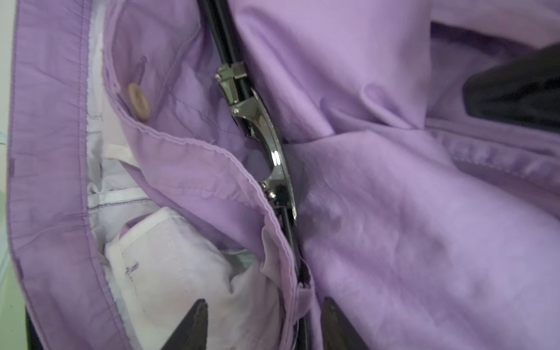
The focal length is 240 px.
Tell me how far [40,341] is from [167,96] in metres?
0.154

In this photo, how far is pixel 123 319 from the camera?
0.519ft

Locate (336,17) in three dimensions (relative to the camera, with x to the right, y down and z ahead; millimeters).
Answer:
(23, -61, 100)

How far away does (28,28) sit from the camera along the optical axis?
158 mm

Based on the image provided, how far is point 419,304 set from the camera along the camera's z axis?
102 mm

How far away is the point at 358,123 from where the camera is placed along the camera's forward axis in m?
0.108

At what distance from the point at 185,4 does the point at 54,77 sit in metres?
0.128

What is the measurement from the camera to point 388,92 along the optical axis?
10.3 cm

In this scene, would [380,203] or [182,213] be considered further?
[182,213]

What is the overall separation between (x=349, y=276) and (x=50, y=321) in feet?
0.585

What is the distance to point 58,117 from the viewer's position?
0.168m

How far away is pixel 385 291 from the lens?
0.359 feet

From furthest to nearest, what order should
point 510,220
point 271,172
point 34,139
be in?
1. point 34,139
2. point 271,172
3. point 510,220

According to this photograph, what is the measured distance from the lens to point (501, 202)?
0.293ft

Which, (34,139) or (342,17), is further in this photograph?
(34,139)

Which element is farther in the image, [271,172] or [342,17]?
[271,172]

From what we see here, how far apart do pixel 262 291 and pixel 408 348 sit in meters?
0.069

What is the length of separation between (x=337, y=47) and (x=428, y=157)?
5.7 centimetres

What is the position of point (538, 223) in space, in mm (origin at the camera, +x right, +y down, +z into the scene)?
(88, 16, 85)

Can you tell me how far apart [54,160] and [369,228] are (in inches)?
8.35

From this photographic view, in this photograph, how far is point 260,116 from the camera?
0.399ft

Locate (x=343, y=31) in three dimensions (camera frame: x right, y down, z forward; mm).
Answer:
(26, -55, 100)

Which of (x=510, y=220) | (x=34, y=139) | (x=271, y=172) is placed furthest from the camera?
(x=34, y=139)
